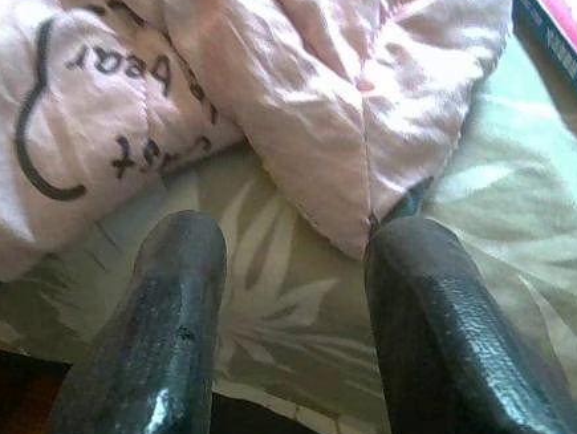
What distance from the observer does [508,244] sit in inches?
7.35

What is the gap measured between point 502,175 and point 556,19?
0.272ft

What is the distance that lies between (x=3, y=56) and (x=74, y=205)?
0.166 feet

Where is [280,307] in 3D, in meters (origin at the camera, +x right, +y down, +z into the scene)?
(-0.004, 0.033, 0.195)

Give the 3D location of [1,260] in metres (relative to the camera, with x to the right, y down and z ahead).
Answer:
(-0.092, 0.014, 0.162)

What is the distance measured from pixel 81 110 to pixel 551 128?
0.559ft

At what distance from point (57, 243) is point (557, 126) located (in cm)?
18.7

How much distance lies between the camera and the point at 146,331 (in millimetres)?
60

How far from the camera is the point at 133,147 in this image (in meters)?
0.16

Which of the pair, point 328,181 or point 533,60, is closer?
point 328,181

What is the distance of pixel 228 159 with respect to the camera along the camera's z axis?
18.2cm

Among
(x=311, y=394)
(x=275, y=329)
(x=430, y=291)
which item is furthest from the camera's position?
(x=311, y=394)

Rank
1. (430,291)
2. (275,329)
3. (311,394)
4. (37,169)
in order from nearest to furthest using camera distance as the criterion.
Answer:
(430,291)
(37,169)
(275,329)
(311,394)

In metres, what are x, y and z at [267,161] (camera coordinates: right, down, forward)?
(-0.008, -0.018, 0.172)

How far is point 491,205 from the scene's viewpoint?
0.19m

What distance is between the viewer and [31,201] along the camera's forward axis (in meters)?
0.16

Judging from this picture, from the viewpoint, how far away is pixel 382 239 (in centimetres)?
9.1

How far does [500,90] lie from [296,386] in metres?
0.17

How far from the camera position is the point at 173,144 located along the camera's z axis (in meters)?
0.17

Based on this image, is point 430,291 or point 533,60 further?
point 533,60

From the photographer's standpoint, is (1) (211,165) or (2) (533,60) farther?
(2) (533,60)

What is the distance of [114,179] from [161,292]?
0.11m

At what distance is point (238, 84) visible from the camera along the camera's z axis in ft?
0.53
